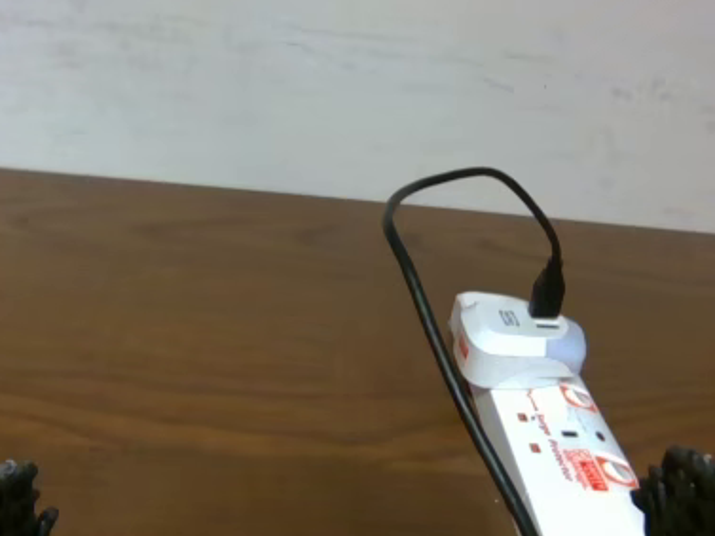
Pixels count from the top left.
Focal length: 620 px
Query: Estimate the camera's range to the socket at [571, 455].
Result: around 12.4 inches
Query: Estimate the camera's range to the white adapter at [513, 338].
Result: around 13.7 inches
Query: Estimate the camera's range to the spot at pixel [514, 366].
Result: around 13.7 inches
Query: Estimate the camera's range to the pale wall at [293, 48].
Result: around 21.6 inches
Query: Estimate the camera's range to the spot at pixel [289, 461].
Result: around 12.4 inches
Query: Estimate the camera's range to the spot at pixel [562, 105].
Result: around 23.4 inches
